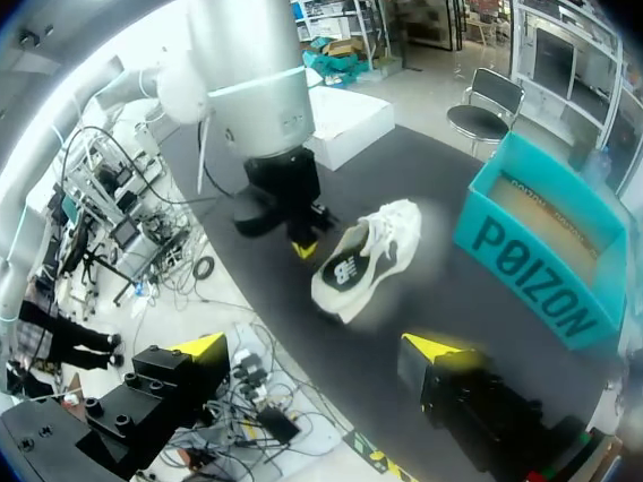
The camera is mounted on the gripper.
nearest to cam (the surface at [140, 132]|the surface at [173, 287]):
surface at [173, 287]
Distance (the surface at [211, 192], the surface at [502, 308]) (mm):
893
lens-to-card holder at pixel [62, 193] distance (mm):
No card holder visible
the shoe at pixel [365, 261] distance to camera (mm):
391
